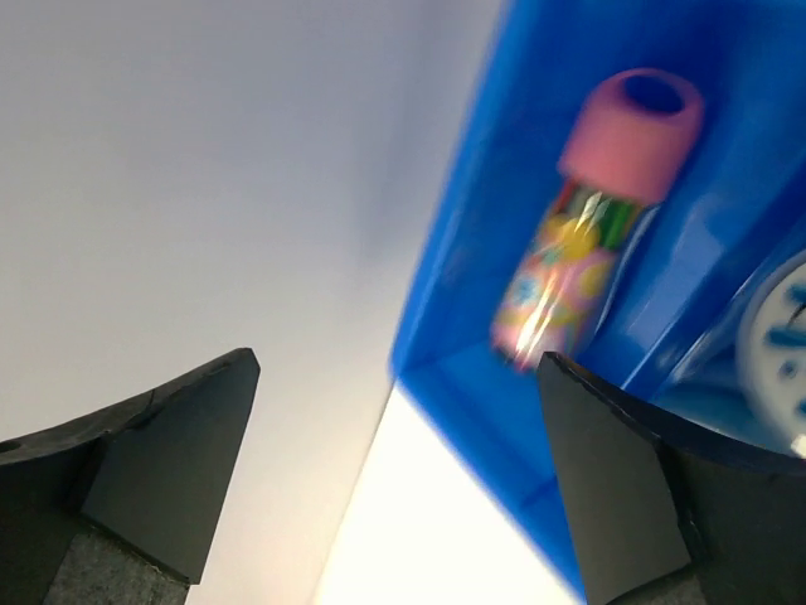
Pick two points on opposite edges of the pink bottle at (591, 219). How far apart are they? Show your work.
Actual size: about 13.0 cm
Opposite edges: (518, 366), (665, 72)
Size in the image = sqrt((665 - 518)^2 + (366 - 72)^2) = 329 px
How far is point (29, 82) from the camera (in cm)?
14.3
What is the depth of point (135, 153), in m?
0.172
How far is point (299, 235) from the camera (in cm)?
24.4
